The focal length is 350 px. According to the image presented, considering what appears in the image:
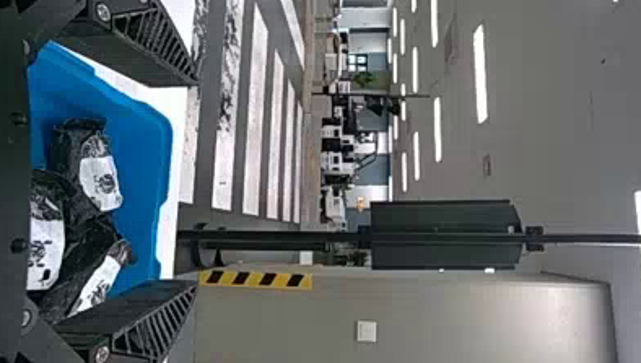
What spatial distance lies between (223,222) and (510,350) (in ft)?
7.45

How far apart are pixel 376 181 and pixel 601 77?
733.9 centimetres

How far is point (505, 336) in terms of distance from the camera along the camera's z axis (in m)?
2.22

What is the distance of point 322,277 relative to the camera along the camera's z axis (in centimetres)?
239.2

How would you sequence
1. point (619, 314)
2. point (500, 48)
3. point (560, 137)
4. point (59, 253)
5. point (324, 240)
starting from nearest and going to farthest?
point (59, 253), point (324, 240), point (619, 314), point (560, 137), point (500, 48)

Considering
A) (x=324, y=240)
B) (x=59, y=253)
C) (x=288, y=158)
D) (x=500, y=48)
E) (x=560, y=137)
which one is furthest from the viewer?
(x=288, y=158)

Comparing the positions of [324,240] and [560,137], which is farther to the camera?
[560,137]

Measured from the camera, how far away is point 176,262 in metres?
2.20

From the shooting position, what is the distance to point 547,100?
301.5 centimetres

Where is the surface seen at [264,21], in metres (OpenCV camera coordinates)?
(-0.652, -1.856, 4.099)

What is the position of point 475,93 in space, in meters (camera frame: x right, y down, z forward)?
(2.174, -1.232, 4.892)

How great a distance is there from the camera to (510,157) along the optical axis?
3736 mm

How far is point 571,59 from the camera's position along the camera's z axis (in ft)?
8.76

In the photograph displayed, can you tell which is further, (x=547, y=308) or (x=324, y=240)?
(x=547, y=308)

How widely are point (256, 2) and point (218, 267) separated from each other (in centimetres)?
282.2

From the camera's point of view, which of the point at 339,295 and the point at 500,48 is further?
the point at 500,48

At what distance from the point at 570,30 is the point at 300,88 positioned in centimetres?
460.1

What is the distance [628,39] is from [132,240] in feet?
9.36

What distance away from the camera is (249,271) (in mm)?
2496

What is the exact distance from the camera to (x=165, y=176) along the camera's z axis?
51.2cm

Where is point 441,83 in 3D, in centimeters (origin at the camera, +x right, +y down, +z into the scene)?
(230.4, -185.9, 666.2)

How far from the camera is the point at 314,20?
7516mm

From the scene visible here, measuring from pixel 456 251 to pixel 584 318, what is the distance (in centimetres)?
122.4
